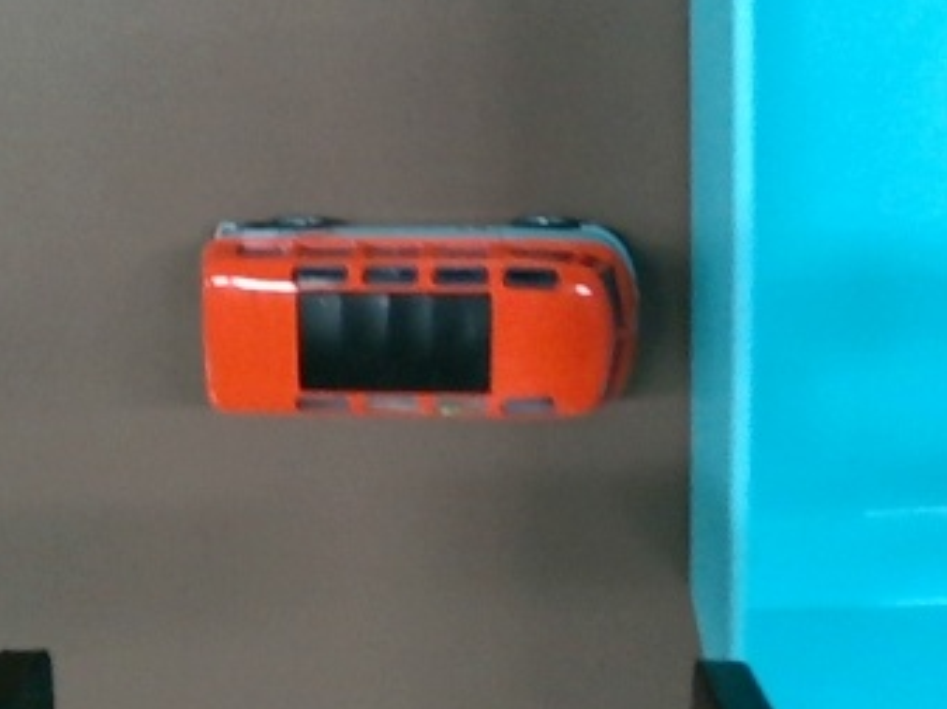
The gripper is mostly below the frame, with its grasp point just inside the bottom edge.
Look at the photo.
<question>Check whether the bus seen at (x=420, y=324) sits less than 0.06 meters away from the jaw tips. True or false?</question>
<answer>False.</answer>
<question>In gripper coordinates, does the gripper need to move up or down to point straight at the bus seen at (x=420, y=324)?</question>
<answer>Up.</answer>
